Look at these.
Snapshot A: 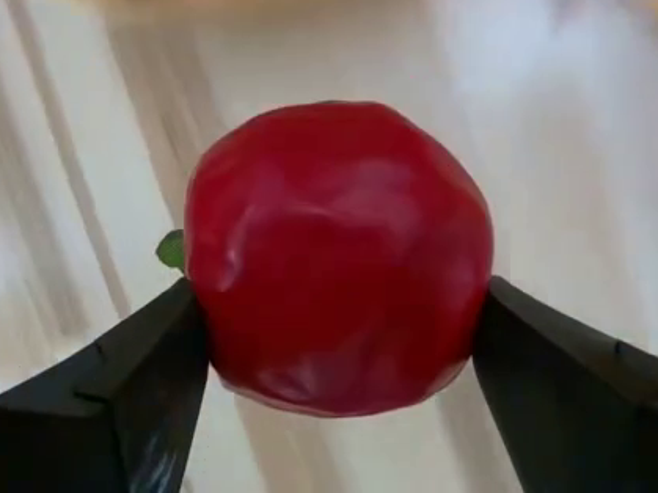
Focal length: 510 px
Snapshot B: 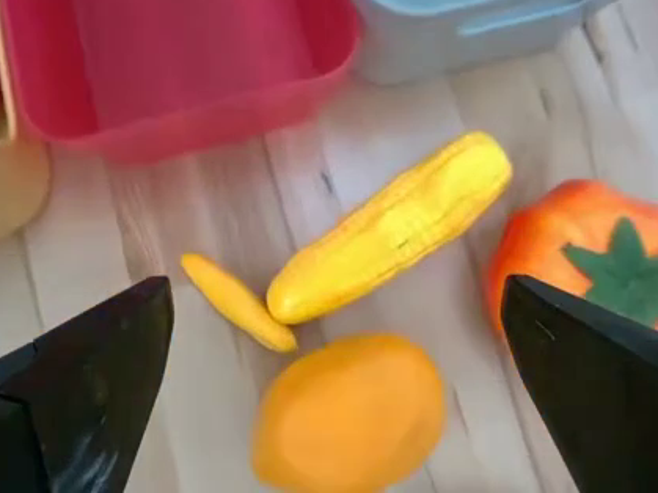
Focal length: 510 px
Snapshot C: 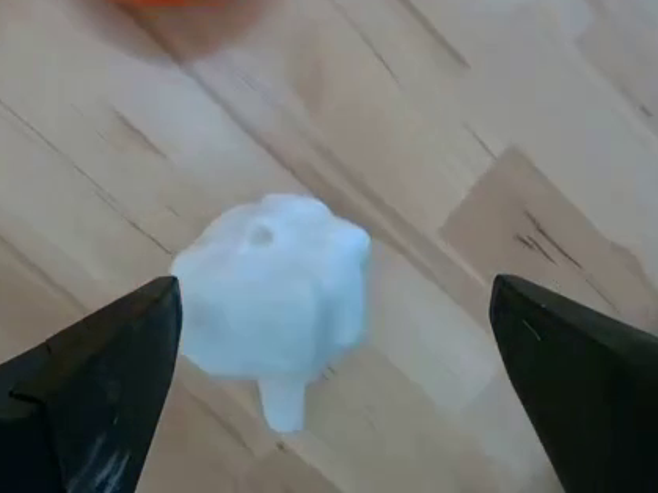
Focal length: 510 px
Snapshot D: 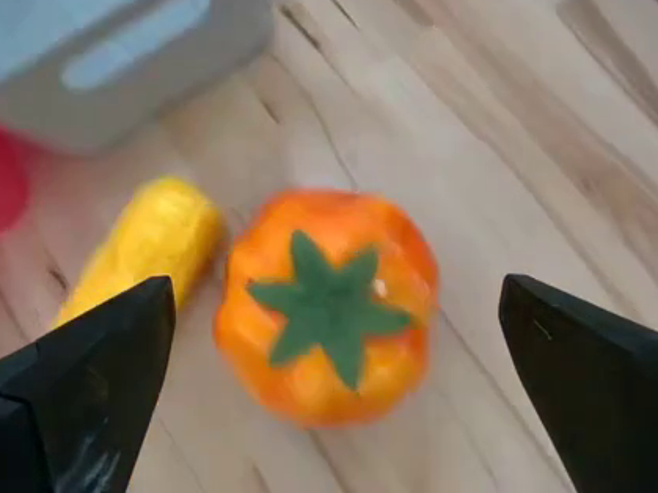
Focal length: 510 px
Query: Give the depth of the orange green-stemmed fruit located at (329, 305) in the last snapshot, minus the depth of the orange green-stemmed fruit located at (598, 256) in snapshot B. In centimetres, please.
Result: -3.4 cm.
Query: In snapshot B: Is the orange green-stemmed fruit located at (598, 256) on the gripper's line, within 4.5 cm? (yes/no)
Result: No.
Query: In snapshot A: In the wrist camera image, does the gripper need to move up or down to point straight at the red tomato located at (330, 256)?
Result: Up.
